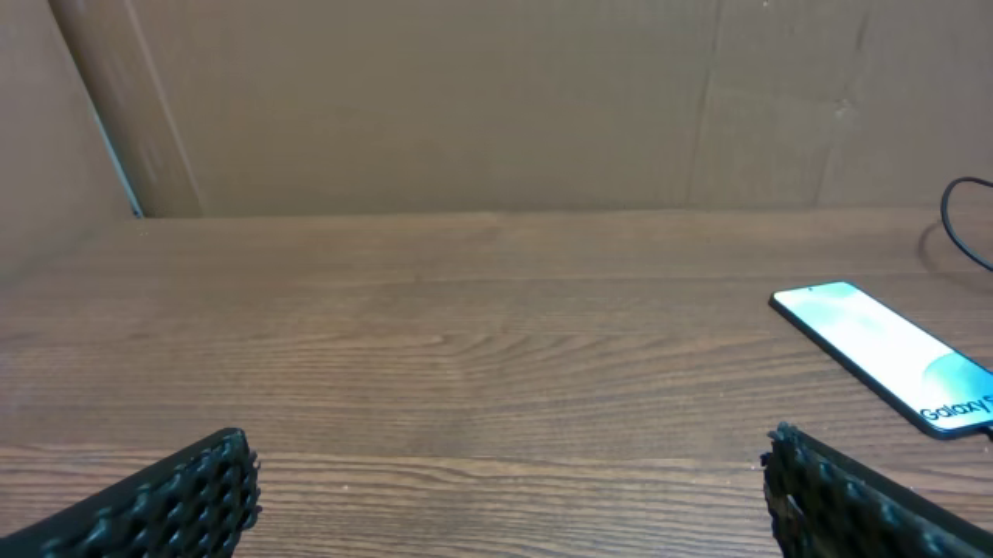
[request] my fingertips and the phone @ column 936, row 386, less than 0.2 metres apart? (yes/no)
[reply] No
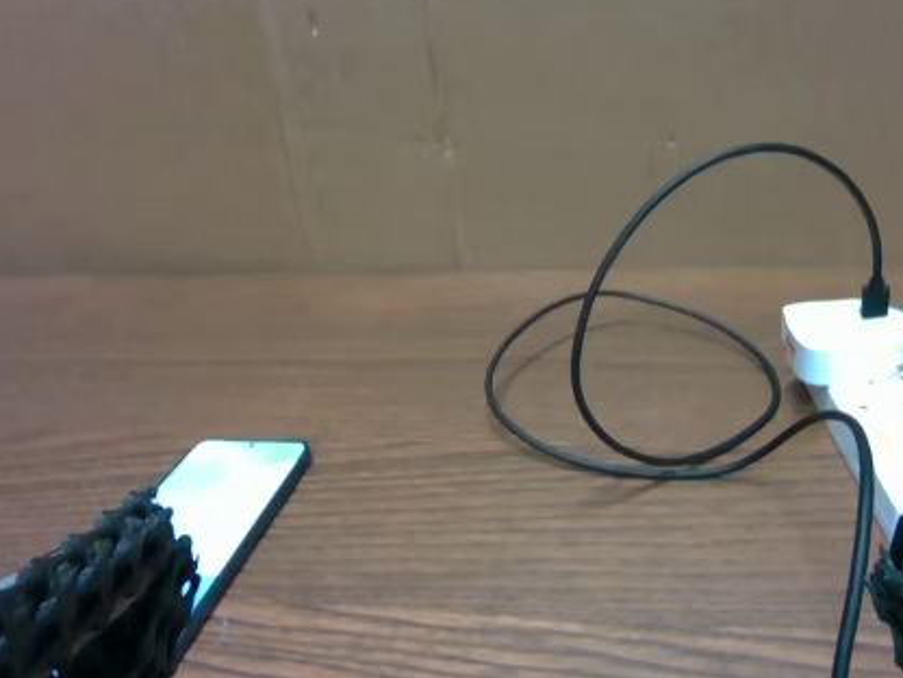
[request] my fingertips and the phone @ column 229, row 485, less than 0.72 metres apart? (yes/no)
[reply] Yes
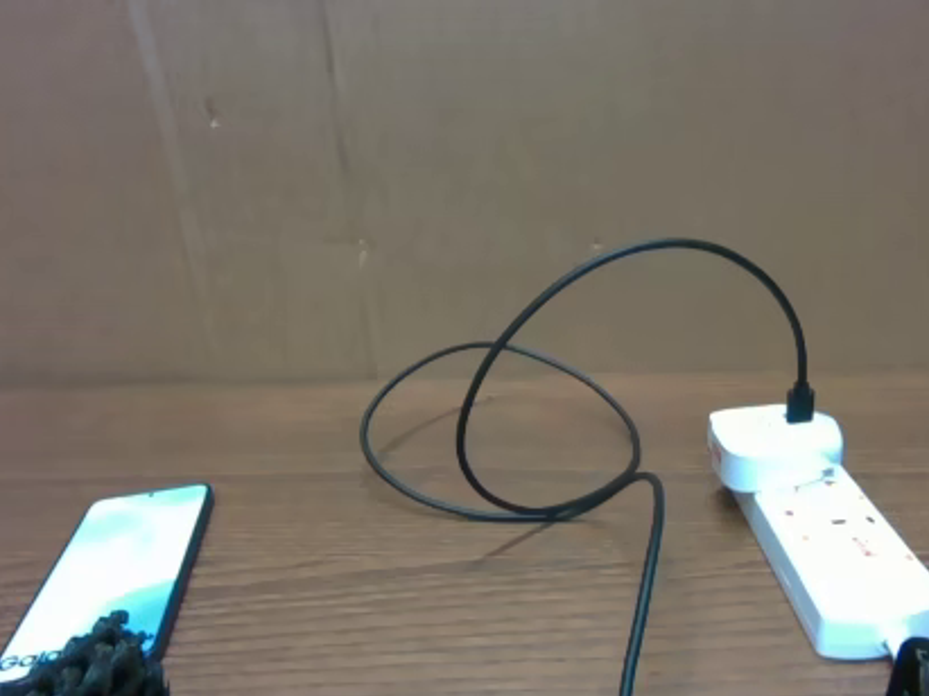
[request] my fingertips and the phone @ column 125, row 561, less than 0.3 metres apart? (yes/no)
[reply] No
